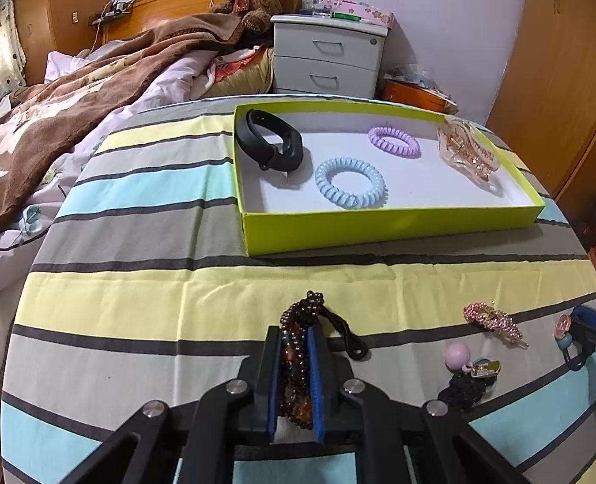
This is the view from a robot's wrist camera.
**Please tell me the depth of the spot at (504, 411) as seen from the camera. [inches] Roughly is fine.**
approx. 4 in

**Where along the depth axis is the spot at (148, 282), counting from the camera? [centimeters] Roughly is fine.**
approx. 14 cm

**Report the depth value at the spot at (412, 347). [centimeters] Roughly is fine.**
approx. 13 cm

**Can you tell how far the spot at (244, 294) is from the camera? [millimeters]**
approx. 142 mm

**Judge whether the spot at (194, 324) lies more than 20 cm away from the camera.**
no

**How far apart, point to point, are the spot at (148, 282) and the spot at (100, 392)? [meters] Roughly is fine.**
approx. 0.07 m

